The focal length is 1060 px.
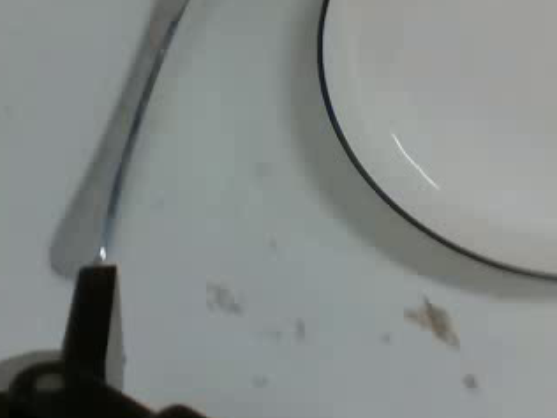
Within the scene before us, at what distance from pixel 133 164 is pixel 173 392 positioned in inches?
3.70

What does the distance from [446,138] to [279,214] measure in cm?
7.0

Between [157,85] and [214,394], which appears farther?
[157,85]

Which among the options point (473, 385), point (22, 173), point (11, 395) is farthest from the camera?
point (22, 173)

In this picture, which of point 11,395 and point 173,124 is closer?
point 11,395

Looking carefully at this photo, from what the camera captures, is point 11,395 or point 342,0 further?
point 342,0

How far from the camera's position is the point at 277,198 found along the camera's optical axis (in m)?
0.418

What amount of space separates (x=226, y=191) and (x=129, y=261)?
0.047 m

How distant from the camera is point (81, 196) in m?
0.424

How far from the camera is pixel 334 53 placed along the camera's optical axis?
415mm

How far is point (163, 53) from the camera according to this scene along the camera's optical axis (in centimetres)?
44.4

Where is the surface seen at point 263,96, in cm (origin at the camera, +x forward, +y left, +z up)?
(43.5, 0.6, 4.6)

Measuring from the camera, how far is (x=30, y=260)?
416mm

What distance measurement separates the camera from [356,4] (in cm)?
42.2

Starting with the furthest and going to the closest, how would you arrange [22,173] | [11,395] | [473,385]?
[22,173]
[473,385]
[11,395]

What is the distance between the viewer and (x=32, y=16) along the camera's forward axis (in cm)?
45.7

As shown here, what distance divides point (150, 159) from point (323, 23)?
3.45 inches

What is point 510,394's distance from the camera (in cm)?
38.6

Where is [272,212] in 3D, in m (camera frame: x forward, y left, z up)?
(0.416, 0.002, -0.001)

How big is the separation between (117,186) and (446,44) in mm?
142

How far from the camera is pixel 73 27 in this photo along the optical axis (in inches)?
17.85

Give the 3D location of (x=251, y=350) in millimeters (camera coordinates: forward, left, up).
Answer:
(398, 10, -52)

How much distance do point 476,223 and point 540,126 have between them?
0.047 metres
